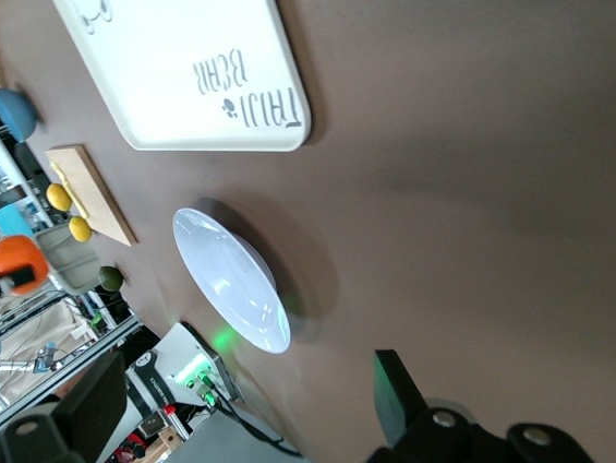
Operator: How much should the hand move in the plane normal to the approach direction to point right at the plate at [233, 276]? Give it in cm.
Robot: left: 4.6 cm; down: 8.8 cm
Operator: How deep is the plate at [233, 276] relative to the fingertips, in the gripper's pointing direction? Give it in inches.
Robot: about 15.9 in
